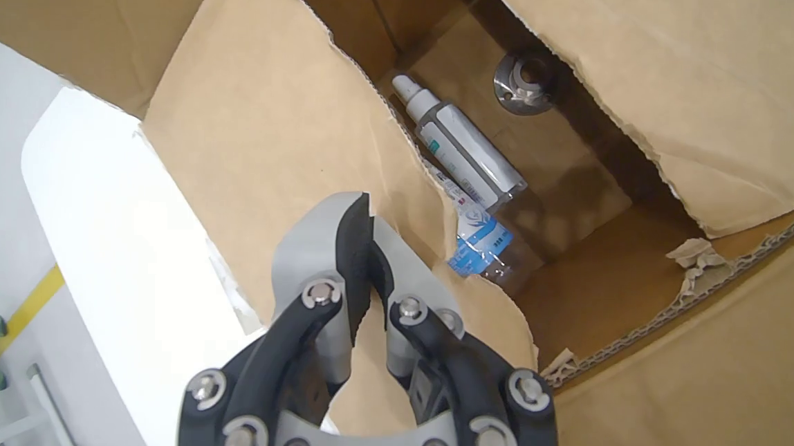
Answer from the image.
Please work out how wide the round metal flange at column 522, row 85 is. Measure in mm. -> 46 mm
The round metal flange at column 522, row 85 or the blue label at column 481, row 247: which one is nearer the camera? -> the blue label
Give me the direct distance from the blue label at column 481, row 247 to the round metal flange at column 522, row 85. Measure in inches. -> 5.7 in
